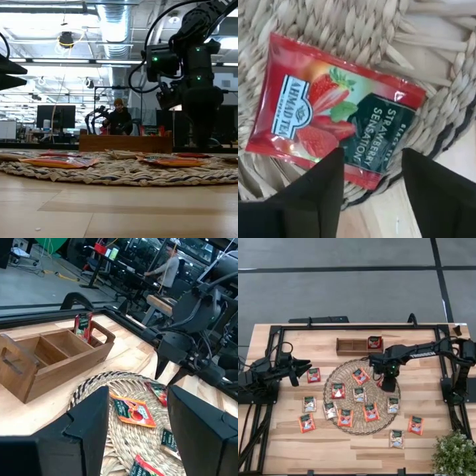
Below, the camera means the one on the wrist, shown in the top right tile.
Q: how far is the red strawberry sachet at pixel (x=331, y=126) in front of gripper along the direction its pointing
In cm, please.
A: ~0.6 cm.
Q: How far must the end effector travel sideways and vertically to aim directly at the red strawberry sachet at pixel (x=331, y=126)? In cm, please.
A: 2.1 cm to the left / 1.2 cm up.
